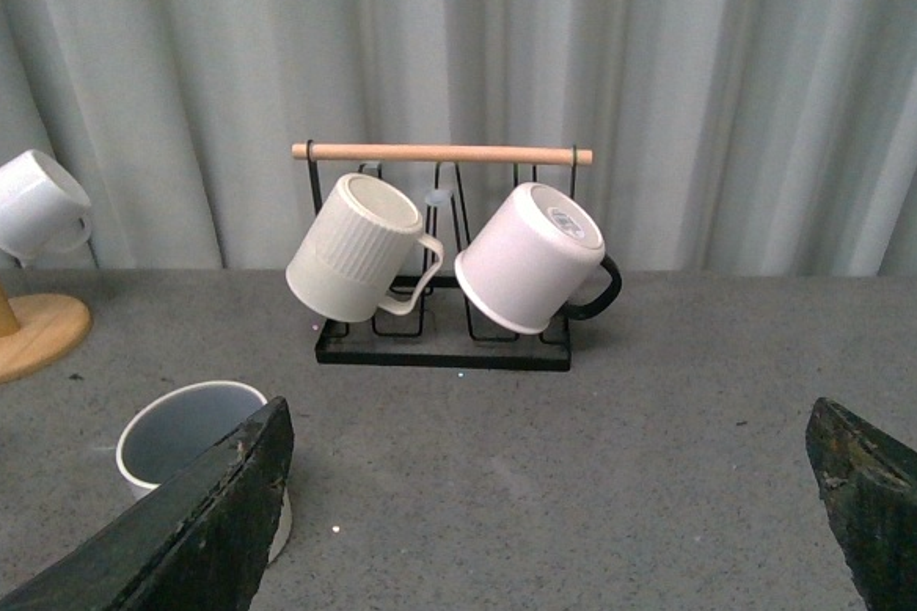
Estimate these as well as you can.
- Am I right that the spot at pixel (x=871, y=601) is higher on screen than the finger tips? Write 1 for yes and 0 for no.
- 0.
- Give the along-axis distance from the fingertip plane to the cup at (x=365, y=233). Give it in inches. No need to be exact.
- The cup at (x=365, y=233): 14 in.
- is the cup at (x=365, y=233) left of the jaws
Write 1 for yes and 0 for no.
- 1
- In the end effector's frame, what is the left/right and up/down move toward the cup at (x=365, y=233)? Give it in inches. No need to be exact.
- The gripper should go 4 in to the left and 5 in down.
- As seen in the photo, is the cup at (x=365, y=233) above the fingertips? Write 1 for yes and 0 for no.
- 1.
